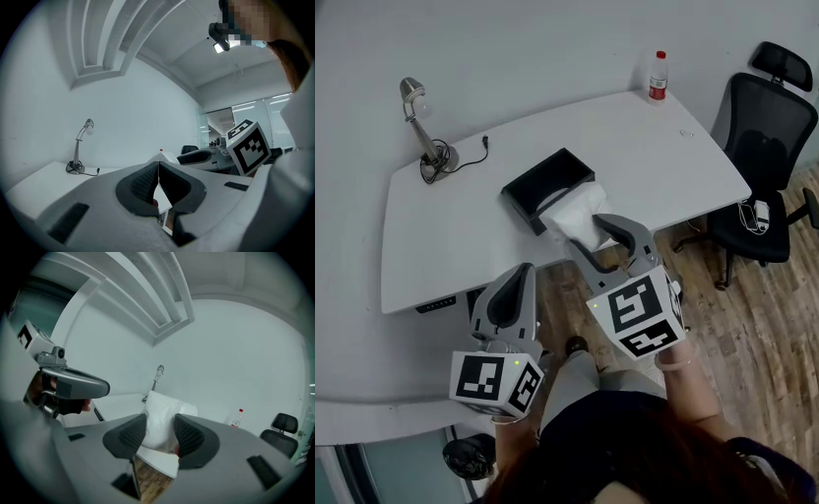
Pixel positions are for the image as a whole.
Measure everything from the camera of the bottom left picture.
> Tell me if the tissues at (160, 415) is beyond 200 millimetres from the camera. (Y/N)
N
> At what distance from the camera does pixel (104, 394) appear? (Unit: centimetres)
The depth is 9.8 centimetres.
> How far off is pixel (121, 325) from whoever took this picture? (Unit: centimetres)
It's 60.6 centimetres away.
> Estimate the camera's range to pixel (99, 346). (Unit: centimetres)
About 51.2 centimetres from the camera.
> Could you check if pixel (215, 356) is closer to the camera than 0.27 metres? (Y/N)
N
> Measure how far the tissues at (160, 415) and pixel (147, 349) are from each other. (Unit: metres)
Just about 0.974 metres.
